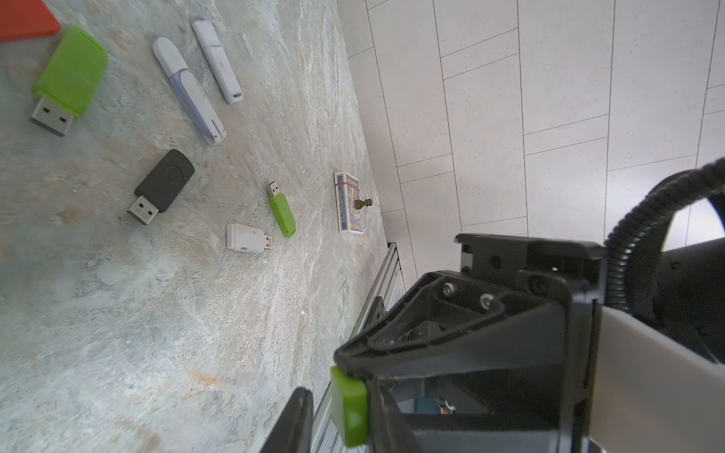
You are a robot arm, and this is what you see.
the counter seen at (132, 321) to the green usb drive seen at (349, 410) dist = 13.3 cm
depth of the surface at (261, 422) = 21.3 cm
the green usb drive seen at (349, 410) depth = 8.2 cm
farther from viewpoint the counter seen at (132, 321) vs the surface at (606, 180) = The surface at (606, 180)
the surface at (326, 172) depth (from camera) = 39.0 cm
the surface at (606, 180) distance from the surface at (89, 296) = 75.7 cm
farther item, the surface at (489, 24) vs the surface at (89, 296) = The surface at (489, 24)
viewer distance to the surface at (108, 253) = 13.1 cm
